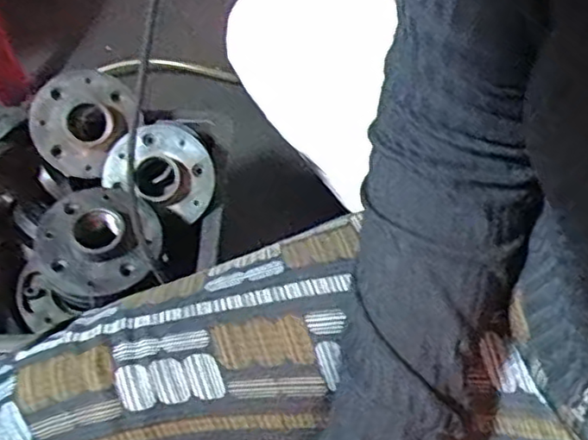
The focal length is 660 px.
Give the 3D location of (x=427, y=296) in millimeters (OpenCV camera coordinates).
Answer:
(70, 40, 347)

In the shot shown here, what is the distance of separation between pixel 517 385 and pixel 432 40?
0.718 ft

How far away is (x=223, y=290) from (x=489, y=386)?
17.2 cm

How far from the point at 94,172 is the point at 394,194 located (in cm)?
36.5

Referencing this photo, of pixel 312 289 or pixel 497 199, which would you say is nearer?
pixel 497 199

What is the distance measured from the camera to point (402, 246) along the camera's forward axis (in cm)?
34.8

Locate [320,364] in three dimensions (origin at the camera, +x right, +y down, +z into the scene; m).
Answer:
(0.016, 0.086, 0.396)

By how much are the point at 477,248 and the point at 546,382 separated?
82 mm

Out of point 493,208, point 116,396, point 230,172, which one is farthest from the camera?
point 230,172

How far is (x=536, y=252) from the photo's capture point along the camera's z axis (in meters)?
0.36

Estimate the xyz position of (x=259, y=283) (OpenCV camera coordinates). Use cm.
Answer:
(-2.2, 4.0, 41.9)

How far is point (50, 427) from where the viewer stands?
39.2cm

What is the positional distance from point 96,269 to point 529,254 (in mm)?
322

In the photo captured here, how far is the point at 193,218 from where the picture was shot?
598mm

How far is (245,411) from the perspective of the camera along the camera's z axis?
391 millimetres

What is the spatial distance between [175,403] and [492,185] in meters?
0.22

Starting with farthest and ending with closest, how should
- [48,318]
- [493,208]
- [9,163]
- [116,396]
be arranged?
[9,163] → [48,318] → [116,396] → [493,208]

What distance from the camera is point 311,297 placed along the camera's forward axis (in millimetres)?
411

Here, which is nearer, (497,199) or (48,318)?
(497,199)

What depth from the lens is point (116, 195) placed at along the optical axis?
560mm

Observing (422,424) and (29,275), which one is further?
(29,275)

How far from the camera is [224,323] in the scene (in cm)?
40.3

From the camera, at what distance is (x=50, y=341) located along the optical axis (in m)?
0.42
